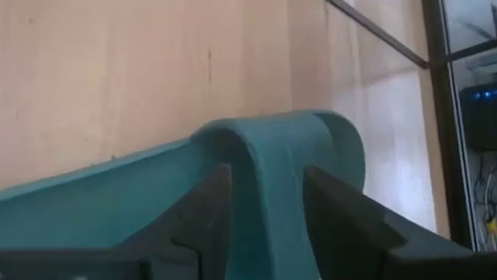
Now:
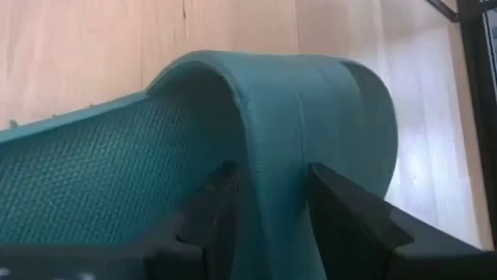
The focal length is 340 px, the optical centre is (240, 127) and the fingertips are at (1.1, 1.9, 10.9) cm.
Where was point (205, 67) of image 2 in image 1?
[227, 129]
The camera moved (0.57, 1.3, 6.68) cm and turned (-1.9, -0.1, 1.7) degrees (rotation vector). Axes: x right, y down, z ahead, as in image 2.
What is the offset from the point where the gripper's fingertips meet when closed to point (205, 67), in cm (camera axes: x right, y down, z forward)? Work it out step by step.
Same point in image 1: (227, 129)
Lens distortion: small
With the camera's turn undone = (227, 129) rotated by (1.9, 0.1, -1.7) degrees = (227, 118)
Parallax in y = 118 - 67 = 51 px
Pixels from centre = 118 - 127 = -9 px
Depth = (focal length · move down - pixels from centre · move ahead) / parallax = (340 · 1.3 - (-9) · 6.68) / 51 = (442 - (-60.12)) / 51 = 502.12 / 51 = 9.8 cm
Right of the camera = (x - centre x) · depth / focal length = (205 - 240) · 9.8 / 340 = -1.0 cm
Down from the camera = (y - centre y) · depth / focal length = (67 - 127) · 9.8 / 340 = -1.7 cm
Offset = (right, down, depth) - fingertips = (-1.0, -1.7, 9.8) - (1.1, 1.9, 10.9) = (-2.1, -3.6, -1.1) cm
Would closing now pinch that exact spot? no
